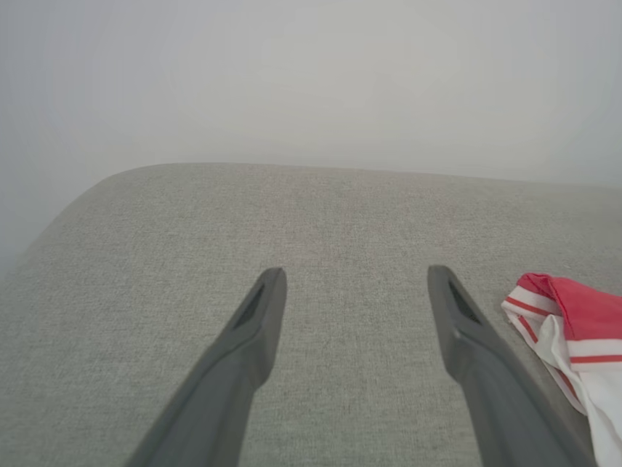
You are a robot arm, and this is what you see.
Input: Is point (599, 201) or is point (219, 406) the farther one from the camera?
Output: Point (599, 201).
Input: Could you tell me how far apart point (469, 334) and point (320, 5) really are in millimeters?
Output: Approximately 496mm.
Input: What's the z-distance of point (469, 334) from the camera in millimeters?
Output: Approximately 72mm.
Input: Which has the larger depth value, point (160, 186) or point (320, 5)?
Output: Point (320, 5).
